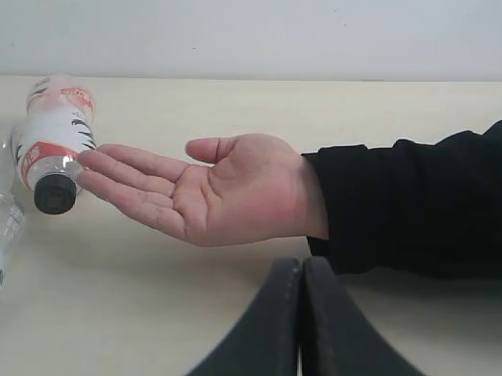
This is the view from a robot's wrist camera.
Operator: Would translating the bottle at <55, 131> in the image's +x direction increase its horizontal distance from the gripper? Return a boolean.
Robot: False
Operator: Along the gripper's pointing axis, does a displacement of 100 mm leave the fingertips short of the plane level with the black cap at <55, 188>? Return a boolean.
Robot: True
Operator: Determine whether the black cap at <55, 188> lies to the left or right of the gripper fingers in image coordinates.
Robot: Left
